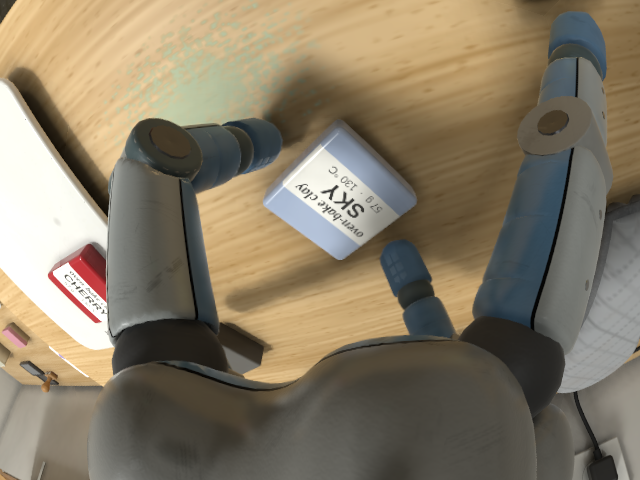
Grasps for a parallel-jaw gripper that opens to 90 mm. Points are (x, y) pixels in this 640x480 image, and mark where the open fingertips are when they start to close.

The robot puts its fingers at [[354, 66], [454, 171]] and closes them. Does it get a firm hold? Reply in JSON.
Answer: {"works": false, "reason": "misses"}

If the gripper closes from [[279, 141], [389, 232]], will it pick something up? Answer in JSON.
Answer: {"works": true}

